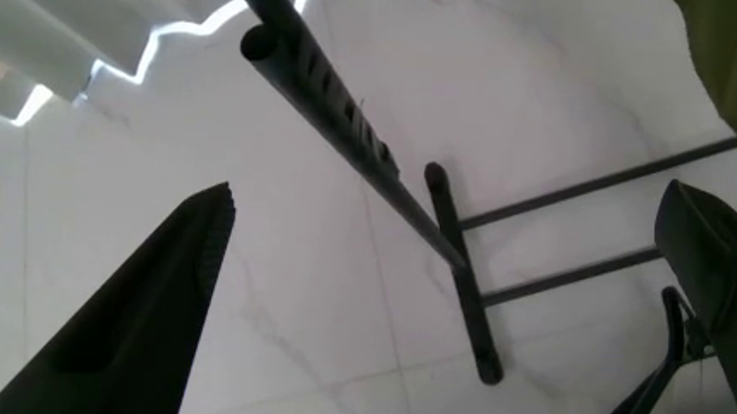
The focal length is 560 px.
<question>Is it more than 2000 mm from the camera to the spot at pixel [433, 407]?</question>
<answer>no</answer>
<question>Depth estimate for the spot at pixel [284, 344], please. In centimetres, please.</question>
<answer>106.9</answer>
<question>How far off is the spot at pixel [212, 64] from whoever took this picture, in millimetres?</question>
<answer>1303</answer>
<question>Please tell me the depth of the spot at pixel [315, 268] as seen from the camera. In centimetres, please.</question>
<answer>109.4</answer>
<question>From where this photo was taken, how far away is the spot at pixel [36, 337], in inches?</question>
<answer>48.8</answer>
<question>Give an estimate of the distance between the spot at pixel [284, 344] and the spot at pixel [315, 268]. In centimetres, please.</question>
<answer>15.4</answer>
